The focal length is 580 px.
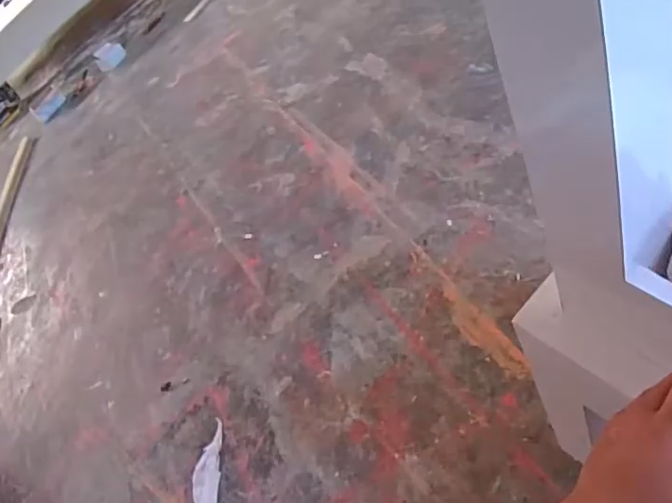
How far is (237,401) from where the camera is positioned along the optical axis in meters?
1.279

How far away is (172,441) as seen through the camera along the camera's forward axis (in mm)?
1311

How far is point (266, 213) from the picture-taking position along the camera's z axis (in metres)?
1.612

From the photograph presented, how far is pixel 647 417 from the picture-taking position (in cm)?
35.5

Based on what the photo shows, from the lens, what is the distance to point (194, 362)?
4.614ft

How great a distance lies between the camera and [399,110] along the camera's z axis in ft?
5.323
